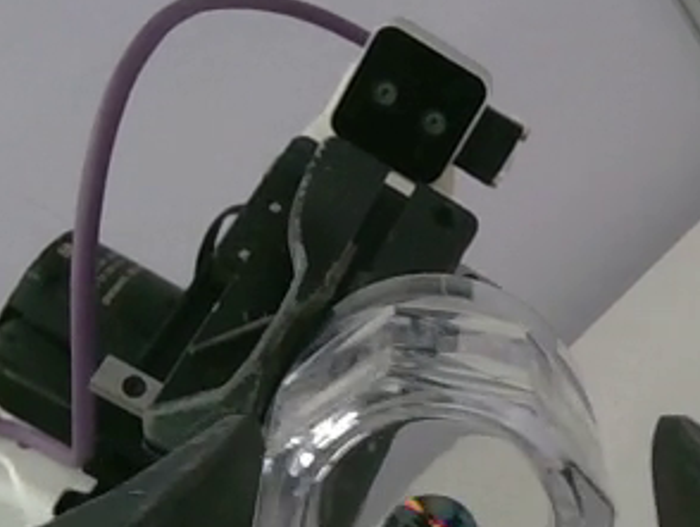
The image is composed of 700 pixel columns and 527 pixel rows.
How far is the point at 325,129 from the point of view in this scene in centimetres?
30.5

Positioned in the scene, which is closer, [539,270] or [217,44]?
[217,44]

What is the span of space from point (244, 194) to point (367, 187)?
1.871 ft

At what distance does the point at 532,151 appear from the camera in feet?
2.900

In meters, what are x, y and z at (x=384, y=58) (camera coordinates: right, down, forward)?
(0.012, -0.064, 0.296)

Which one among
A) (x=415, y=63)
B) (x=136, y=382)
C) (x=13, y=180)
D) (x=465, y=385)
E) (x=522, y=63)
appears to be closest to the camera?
(x=465, y=385)

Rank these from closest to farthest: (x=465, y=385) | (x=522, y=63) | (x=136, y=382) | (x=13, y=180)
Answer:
(x=465, y=385)
(x=136, y=382)
(x=13, y=180)
(x=522, y=63)

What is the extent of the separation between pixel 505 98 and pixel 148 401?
68.5 cm

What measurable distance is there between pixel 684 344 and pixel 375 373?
0.631 metres

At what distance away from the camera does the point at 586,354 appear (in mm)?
815

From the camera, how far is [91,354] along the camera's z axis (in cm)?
31.8

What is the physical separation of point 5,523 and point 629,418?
0.466 meters

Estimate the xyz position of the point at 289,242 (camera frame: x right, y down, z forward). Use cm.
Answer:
(-1.5, -0.5, 24.0)

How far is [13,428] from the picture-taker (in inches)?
15.18

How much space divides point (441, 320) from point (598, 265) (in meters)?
0.788

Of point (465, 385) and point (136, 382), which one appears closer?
point (465, 385)

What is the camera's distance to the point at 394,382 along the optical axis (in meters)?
0.139

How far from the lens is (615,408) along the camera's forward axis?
71.4cm

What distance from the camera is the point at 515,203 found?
0.886 metres

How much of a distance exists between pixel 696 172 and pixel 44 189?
0.615 meters

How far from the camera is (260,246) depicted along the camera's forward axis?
262 millimetres

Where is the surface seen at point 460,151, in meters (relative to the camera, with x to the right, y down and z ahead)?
(0.037, -0.037, 0.307)

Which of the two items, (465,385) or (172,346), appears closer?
(465,385)
